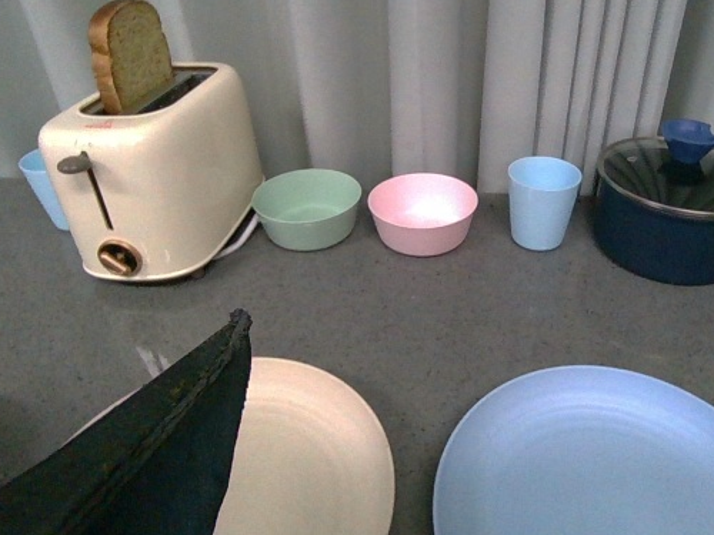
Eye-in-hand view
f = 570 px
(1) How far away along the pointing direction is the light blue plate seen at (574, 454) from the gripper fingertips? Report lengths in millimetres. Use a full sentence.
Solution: Measured along the approach axis, the fingertips are short of the light blue plate seen at (574, 454) by 177 mm.
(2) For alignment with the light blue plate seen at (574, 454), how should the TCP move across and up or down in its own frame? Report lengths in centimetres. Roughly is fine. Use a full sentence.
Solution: Move the gripper 9 cm to the right and 27 cm down.
